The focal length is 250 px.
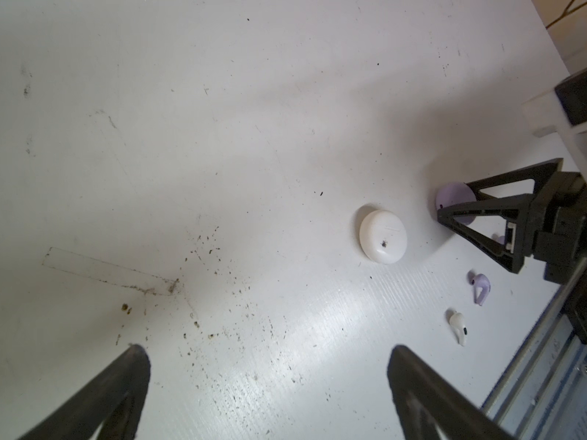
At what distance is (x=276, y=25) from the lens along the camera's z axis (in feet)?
0.829

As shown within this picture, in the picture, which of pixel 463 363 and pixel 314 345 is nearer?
pixel 314 345

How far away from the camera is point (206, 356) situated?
0.571ft

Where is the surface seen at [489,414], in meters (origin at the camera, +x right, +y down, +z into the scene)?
(0.198, 0.186, 0.273)

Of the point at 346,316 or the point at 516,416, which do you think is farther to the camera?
the point at 516,416

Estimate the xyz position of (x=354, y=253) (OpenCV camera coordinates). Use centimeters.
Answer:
(5.7, 3.0, 24.3)

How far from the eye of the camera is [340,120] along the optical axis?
0.264 metres

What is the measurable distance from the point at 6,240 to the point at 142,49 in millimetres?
163

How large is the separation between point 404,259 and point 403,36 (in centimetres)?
27.0

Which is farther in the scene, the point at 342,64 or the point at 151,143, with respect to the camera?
the point at 342,64

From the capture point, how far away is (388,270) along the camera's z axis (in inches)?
10.07

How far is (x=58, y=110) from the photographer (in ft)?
0.526

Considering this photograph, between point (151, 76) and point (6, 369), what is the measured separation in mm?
209

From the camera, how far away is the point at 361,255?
0.246 m

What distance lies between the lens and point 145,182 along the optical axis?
0.578 ft

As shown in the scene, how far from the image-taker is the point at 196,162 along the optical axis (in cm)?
19.4

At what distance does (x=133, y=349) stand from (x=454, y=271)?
31.6 cm
